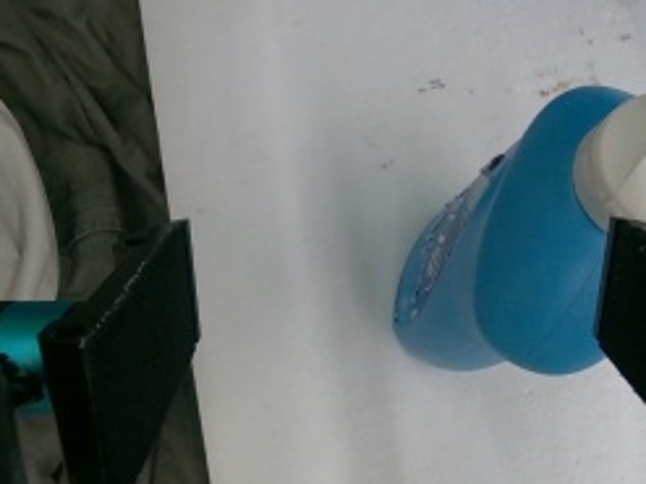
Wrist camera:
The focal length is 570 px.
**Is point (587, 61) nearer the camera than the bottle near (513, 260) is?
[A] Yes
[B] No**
B

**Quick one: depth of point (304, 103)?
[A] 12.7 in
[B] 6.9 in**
A

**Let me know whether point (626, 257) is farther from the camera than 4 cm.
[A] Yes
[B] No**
A

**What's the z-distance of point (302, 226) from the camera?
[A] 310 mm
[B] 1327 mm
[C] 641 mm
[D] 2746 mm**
A

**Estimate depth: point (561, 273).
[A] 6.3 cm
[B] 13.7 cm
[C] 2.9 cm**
B

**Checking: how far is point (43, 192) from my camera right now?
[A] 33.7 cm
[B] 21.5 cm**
A

